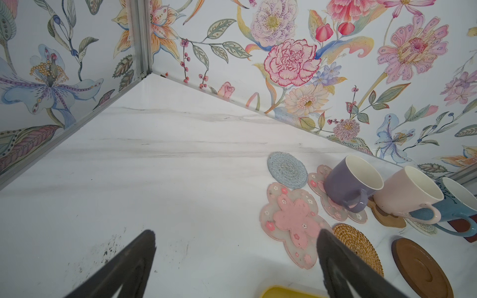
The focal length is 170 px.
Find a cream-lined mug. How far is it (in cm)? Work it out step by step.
Location: (410, 191)
Edge pixels: (404, 217), (417, 169)
Size in the image = sqrt((417 - 404)^2 + (217 - 169)^2) = 50 px
Physical size ≈ 11.1 cm
Depth = focal length * physical size / size in the image = 170 * 11.1 / 50 = 37.7 cm
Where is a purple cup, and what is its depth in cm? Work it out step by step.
Location: (353, 181)
Edge pixels: (336, 203), (370, 164)
Size in the image = sqrt((370 - 336)^2 + (203 - 164)^2) = 52 px
Physical size ≈ 11.7 cm
Depth = focal length * physical size / size in the image = 170 * 11.7 / 52 = 38.2 cm
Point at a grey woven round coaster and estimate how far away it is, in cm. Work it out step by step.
Location: (287, 169)
Edge pixels: (269, 157), (306, 183)
Size in the image = sqrt((306 - 269)^2 + (183 - 157)^2) = 45 px
Physical size ≈ 10.7 cm
Depth = focal length * physical size / size in the image = 170 * 10.7 / 45 = 40.4 cm
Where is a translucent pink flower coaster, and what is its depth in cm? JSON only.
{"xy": [292, 222], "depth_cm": 33.3}
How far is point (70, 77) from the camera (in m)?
0.353
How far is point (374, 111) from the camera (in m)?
0.559
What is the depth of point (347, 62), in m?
0.484
